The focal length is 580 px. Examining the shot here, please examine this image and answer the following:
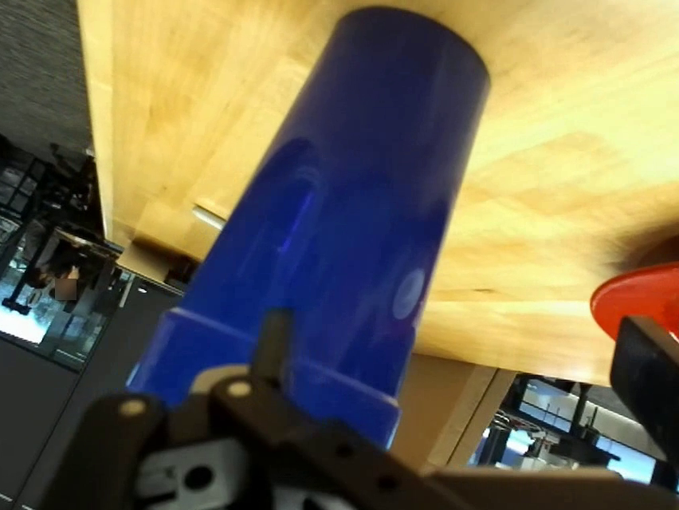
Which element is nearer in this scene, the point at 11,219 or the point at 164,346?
the point at 164,346

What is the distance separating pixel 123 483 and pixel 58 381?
5.120 metres

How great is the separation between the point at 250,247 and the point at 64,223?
5.015 meters

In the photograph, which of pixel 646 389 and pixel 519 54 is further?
pixel 519 54

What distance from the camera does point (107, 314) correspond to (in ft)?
15.255

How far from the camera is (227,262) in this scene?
0.597ft

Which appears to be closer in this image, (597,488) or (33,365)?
(597,488)

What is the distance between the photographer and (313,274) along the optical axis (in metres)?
0.173

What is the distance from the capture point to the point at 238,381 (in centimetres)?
11.6

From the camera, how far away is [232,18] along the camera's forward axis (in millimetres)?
248

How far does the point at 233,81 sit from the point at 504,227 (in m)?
0.171

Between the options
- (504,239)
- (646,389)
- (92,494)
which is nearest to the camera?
(92,494)

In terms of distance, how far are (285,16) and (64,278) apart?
4963 millimetres

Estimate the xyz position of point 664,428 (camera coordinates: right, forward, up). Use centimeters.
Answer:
(7.6, 13.4, -4.0)

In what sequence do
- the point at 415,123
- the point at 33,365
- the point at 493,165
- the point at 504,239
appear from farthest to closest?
the point at 33,365, the point at 504,239, the point at 493,165, the point at 415,123

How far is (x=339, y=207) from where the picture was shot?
0.179 meters

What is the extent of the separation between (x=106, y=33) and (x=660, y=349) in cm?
29.9

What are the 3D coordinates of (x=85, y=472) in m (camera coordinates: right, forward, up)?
(-0.039, 0.090, -0.033)

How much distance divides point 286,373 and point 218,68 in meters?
0.211

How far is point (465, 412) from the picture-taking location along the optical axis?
0.935 metres

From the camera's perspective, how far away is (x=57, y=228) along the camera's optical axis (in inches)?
183.73

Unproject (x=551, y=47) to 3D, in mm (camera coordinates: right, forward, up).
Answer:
(68, 187, 66)

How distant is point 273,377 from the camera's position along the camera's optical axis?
0.123 m
